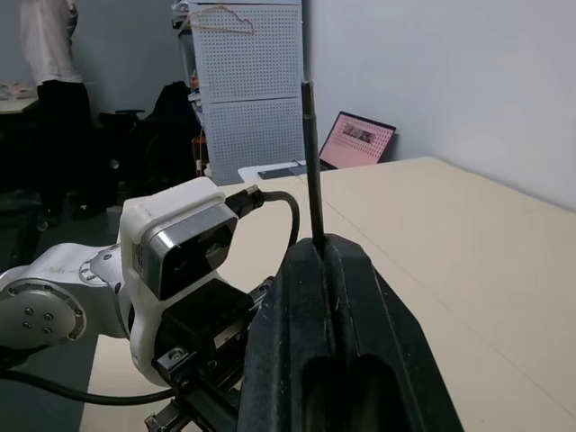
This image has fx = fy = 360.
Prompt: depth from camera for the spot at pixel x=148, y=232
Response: It's roughly 13.9 cm from the lens.

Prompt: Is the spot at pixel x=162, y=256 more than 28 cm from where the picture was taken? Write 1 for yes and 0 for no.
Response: 0

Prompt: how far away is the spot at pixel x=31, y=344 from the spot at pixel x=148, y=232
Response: Looks like 17.8 cm.

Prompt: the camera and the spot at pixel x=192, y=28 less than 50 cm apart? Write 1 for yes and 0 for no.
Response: 0

